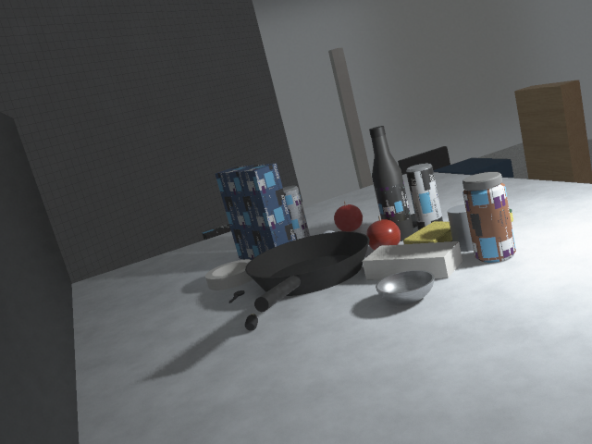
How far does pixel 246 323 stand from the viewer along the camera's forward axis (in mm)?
916

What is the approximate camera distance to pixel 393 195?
1.160 metres

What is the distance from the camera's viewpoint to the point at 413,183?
1173mm

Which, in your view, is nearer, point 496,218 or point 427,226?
point 496,218

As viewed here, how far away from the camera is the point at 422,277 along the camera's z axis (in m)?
0.909

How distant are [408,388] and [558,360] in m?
0.163

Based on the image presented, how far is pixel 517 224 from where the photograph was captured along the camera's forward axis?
110.2cm

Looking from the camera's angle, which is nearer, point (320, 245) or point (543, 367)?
point (543, 367)

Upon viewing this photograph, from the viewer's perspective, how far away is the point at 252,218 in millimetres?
1257

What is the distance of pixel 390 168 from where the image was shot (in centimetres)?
115.3

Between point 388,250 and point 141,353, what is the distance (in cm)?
44.7

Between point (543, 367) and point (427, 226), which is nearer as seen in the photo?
point (543, 367)

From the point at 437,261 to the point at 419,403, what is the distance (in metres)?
0.353

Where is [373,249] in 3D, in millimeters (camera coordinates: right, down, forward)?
(150, 53, 1135)

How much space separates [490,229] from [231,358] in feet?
1.471

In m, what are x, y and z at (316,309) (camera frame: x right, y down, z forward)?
(0.033, 0.140, 0.941)

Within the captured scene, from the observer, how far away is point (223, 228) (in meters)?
2.660

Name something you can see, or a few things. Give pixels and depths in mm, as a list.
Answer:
- can (424, 194): 1170 mm
- bottle (389, 185): 1155 mm
- box (255, 208): 1234 mm
